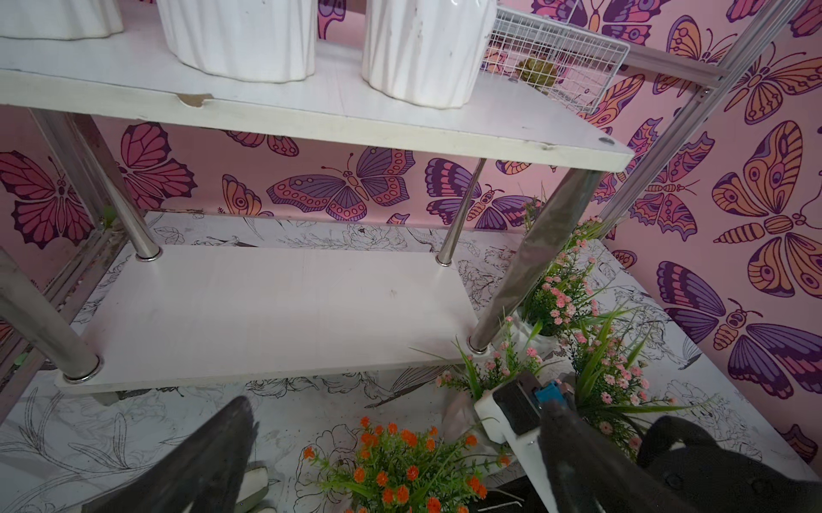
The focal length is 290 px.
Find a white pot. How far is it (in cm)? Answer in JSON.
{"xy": [426, 39], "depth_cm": 18.5}
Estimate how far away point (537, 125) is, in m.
0.237
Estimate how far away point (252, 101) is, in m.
0.157
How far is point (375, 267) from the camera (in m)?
0.489
